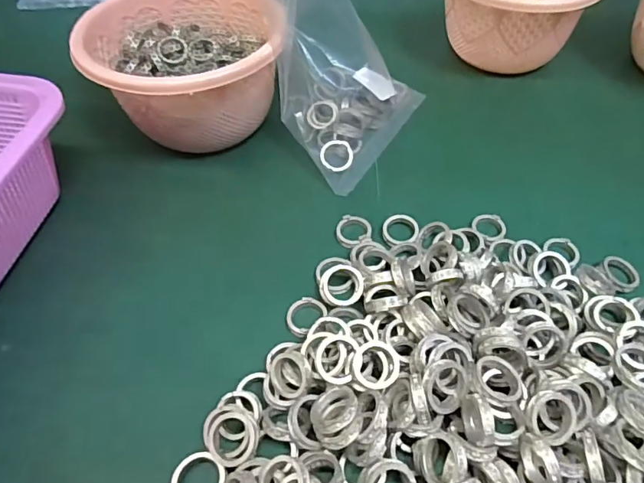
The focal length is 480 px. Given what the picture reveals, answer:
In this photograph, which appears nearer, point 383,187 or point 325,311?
point 325,311

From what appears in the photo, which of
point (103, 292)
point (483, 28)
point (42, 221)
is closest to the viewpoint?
point (103, 292)

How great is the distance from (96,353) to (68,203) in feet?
0.44

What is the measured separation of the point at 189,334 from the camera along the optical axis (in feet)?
0.99

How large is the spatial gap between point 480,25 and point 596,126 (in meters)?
0.14

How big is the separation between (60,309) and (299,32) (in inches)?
9.45

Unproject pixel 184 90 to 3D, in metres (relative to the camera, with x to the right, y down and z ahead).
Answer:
(-0.092, -0.103, 0.329)

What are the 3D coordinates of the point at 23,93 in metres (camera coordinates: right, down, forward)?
(-0.196, -0.099, 0.331)

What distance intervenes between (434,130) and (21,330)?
326mm

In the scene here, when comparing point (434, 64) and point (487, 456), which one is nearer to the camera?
point (487, 456)

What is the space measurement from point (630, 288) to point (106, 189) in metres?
0.38

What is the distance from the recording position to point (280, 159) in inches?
15.09

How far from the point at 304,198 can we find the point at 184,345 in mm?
131

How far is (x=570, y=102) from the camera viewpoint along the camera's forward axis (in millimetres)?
418

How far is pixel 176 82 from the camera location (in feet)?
1.07

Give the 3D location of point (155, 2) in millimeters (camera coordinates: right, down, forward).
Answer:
(-136, -197, 398)

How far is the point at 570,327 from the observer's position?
26.0 cm

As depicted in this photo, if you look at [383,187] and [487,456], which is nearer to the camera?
[487,456]

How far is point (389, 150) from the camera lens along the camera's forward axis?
0.39m

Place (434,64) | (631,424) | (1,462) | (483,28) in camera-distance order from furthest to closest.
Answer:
1. (434,64)
2. (483,28)
3. (1,462)
4. (631,424)

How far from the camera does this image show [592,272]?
294mm

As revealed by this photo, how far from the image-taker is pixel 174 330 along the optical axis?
0.992ft

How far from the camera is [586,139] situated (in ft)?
1.26
